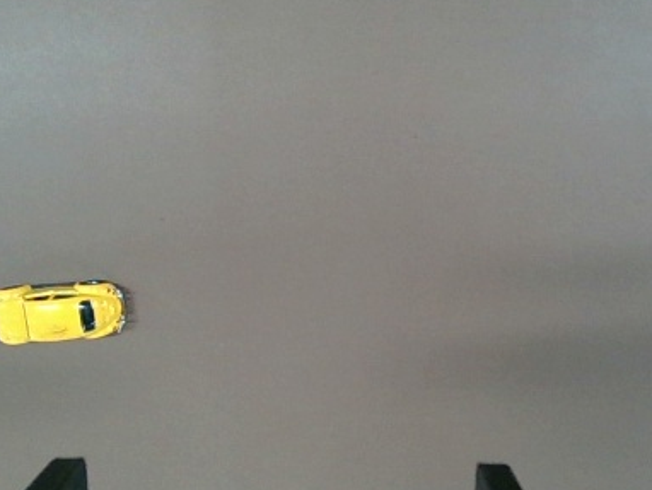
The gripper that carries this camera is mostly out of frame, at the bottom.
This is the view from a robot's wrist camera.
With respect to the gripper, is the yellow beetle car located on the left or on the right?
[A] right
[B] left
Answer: B
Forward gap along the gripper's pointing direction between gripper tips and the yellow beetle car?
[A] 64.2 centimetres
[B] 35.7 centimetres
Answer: B
